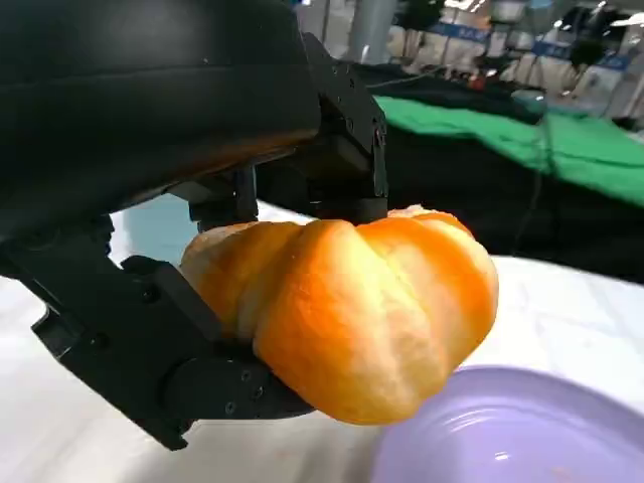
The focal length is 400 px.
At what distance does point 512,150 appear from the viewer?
0.590 m

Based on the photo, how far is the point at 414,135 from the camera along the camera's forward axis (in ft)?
1.995

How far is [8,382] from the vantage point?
0.198m

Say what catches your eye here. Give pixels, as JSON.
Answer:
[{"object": "roll", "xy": [352, 303]}]

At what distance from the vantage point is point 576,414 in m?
0.225

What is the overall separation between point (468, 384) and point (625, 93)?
6.358 metres

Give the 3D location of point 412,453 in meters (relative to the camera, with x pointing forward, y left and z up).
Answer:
(0.192, -0.041, -0.103)

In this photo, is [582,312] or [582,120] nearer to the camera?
[582,312]

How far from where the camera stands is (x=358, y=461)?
196 mm

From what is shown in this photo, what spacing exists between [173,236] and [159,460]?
22.2 cm

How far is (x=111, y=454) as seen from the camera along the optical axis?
176 mm

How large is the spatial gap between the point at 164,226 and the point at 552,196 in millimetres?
542

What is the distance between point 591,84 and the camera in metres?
5.033

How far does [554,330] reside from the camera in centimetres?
33.4

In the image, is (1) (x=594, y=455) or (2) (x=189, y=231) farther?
(2) (x=189, y=231)

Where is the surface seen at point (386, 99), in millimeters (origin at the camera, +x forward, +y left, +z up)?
(739, -111, 270)

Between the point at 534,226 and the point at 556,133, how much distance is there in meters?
0.264

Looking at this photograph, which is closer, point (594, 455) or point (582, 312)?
point (594, 455)
